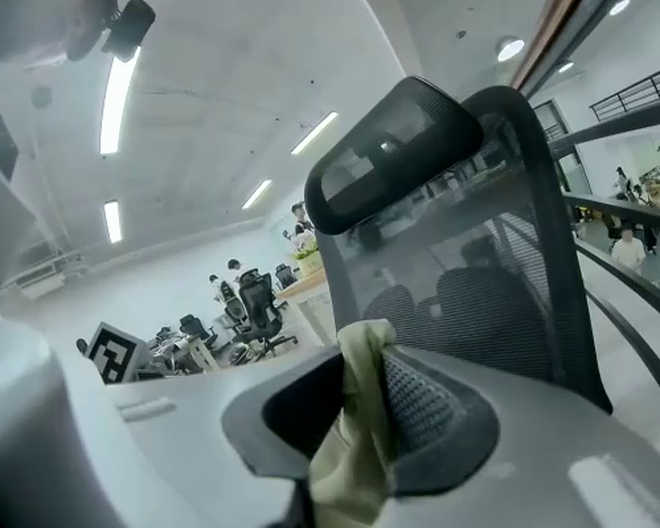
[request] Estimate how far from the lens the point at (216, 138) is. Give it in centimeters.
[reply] 321cm
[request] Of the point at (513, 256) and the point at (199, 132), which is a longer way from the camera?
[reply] the point at (199, 132)
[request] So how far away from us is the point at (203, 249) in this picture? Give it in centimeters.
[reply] 504cm
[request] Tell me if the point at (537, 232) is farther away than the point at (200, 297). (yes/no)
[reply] no
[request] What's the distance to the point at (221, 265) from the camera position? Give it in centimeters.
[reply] 524cm
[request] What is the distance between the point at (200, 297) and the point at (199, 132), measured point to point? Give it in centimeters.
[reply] 360cm
